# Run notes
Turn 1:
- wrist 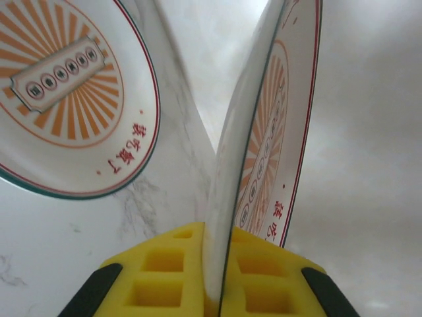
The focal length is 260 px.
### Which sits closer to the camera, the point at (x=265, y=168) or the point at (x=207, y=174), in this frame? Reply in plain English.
The point at (x=265, y=168) is closest.

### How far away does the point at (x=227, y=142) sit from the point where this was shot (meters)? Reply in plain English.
The point at (x=227, y=142) sits about 0.063 m away.

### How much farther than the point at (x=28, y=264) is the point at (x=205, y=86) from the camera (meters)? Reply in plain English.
Roughly 0.228 m farther from the camera.

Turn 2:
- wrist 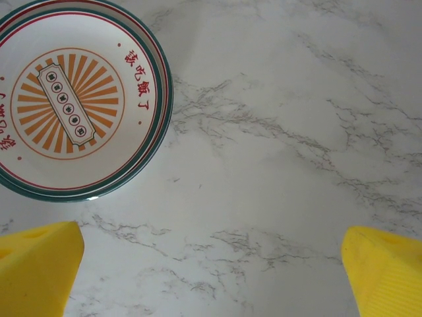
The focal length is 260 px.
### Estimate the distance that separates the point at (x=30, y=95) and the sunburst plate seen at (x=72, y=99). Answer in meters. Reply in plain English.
~0.043 m

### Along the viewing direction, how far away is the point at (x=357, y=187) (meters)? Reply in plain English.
Roughly 0.261 m.

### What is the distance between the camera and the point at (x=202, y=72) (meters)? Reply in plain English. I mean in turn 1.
Roughly 0.397 m from the viewpoint.

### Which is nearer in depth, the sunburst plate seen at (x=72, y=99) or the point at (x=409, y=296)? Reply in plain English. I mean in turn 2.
It's the point at (x=409, y=296).

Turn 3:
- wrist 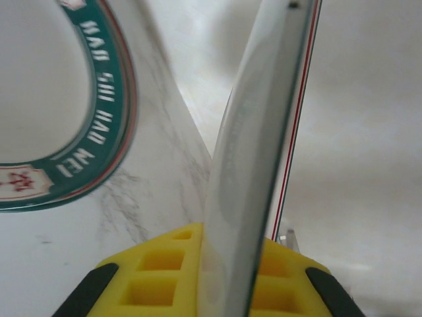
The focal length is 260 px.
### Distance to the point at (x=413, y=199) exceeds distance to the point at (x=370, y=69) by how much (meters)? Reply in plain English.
0.119 m farther.

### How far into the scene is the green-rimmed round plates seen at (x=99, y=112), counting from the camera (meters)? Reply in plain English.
0.208 m.

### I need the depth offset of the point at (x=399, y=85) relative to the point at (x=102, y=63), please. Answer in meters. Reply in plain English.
About 0.099 m further away.

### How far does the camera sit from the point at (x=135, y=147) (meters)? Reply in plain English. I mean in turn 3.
I'd estimate 0.291 m.

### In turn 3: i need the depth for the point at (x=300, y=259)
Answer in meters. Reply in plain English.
Maybe 0.068 m.

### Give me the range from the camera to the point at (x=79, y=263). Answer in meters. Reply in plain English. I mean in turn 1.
0.216 m, roughly.

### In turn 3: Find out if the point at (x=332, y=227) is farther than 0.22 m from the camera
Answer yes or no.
Yes

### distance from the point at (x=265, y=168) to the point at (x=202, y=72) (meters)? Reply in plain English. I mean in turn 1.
Roughly 0.281 m.

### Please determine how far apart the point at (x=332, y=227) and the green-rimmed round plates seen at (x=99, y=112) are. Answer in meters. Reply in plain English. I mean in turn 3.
The distance is about 0.512 m.

